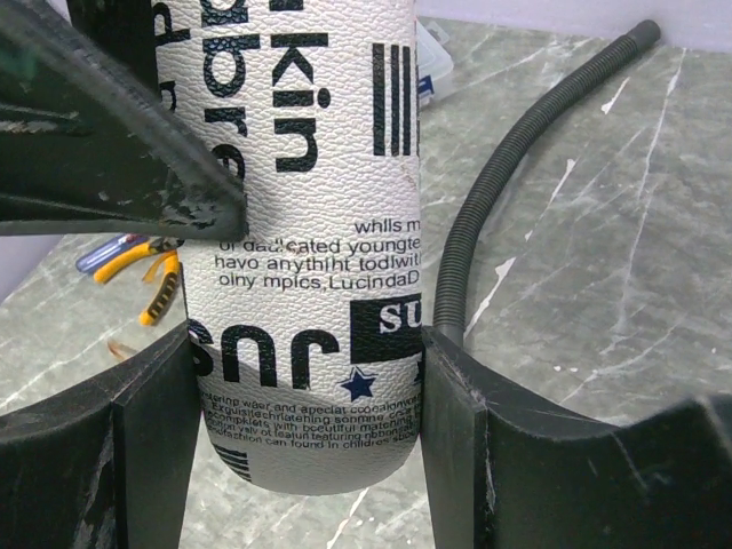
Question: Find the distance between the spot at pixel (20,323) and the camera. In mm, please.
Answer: 551

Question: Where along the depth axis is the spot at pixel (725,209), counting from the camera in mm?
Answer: 391

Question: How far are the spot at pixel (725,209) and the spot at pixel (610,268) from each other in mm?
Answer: 96

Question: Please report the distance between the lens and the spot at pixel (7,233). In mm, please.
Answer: 102

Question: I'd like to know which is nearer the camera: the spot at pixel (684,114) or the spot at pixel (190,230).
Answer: spot at pixel (190,230)

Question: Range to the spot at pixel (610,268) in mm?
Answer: 392

